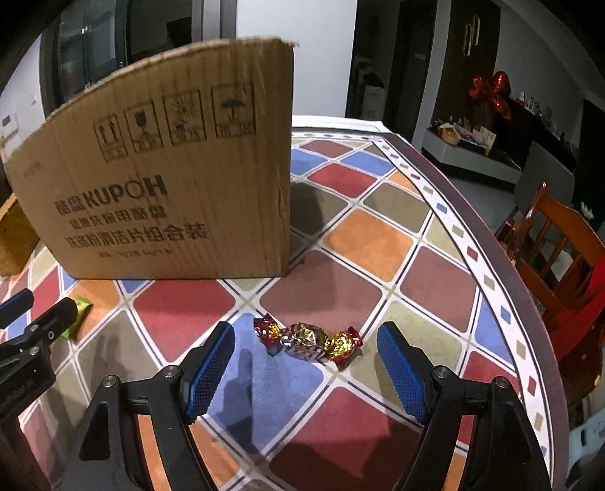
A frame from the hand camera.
Input: Do you think the spot at pixel x=383, y=358 or the spot at pixel x=324, y=188 is closer to the camera?
Output: spot at pixel x=383, y=358
Input: The spot at pixel x=357, y=175 — depth (cm)?
Output: 27.9
Input: Work out whether the spot at pixel x=431, y=159 or the spot at pixel x=365, y=116 is the more distant one.
Output: spot at pixel x=365, y=116
Input: Can you see whether the spot at pixel x=358, y=209 or the spot at pixel x=245, y=402 is farther from the camera?
Output: spot at pixel x=358, y=209
Input: How far do you reckon the spot at pixel x=365, y=116 is from the spot at pixel x=324, y=188 (cm)?
Output: 328.9
